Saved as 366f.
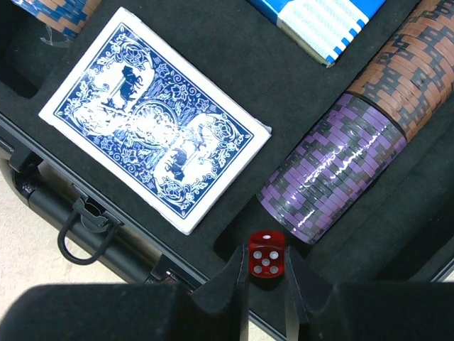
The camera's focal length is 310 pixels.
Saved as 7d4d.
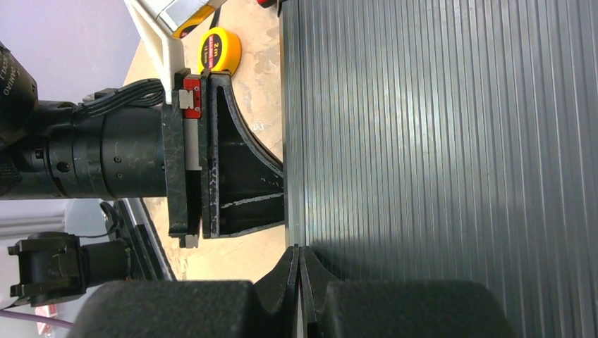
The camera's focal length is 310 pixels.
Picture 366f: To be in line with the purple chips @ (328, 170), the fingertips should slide 3 centimetres right.
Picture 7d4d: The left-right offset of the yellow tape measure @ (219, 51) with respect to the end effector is 9 centimetres left.
